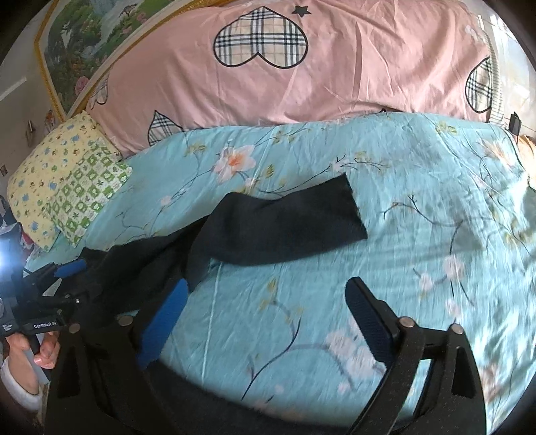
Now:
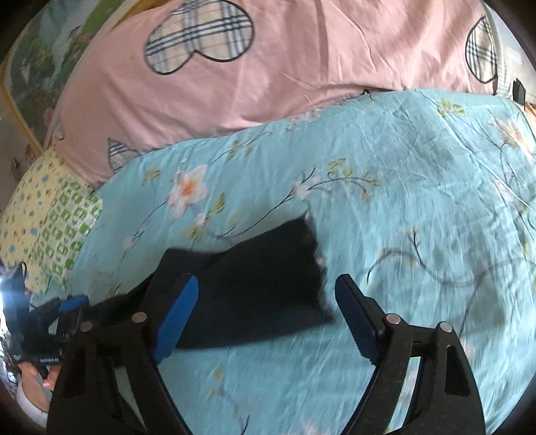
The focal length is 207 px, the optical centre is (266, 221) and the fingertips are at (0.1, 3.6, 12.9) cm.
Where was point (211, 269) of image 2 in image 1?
[265, 209]
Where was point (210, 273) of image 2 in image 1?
[264, 211]
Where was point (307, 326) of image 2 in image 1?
[346, 243]
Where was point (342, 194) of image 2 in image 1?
[365, 170]
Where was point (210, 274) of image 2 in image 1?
[264, 212]
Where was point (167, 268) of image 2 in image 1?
[224, 208]
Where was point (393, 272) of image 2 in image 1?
[400, 214]
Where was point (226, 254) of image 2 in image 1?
[279, 200]
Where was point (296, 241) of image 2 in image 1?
[338, 188]
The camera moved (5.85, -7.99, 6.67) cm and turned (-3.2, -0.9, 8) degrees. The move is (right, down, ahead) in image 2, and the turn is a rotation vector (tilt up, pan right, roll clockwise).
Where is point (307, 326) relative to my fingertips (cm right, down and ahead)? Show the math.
Same point in image 1: (346, 243)
Lens distortion: too large to triangulate
Estimated depth ≈ 13.2 cm
Right of the camera ≈ 3.0 cm
Down from the camera ≈ 7.5 cm
From the fingertips = (right, down, depth) - fingertips = (3.0, 7.5, 13.2) - (0.1, 3.6, 12.9) = (2.9, 3.9, 0.3) cm
Between the fingers? no
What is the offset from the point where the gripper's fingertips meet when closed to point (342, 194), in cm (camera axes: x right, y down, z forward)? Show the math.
Same point in image 1: (365, 170)
Lens distortion: too large to triangulate
Estimated depth ≈ 19.1 cm
Right of the camera ≈ 7.4 cm
Down from the camera ≈ -2.6 cm
From the fingertips = (right, down, depth) - fingertips = (7.4, -2.6, 19.1) - (0.1, 3.6, 12.9) = (7.3, -6.2, 6.2) cm
Between the fingers? no
